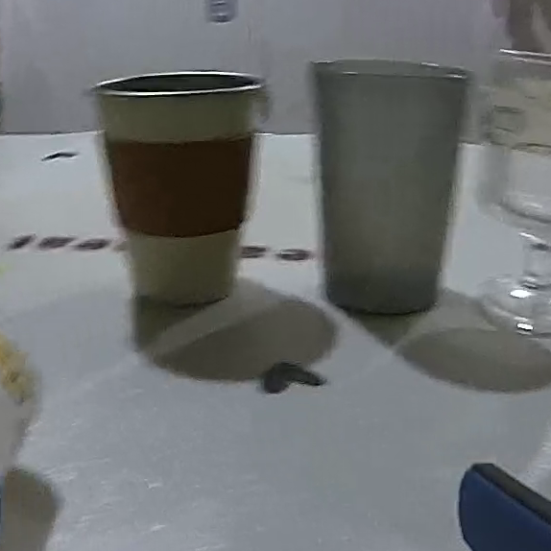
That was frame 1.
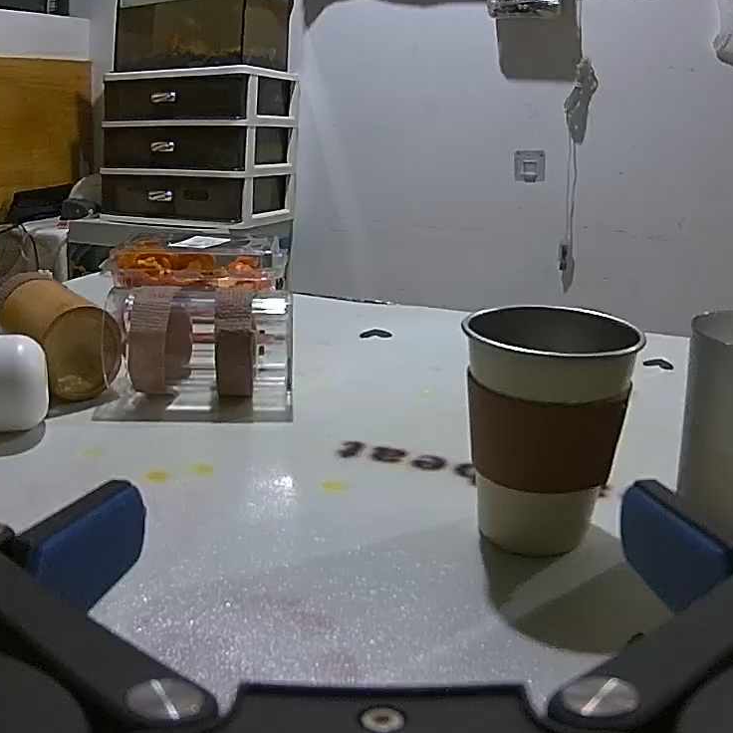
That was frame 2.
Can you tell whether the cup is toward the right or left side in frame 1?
left

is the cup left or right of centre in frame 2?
right

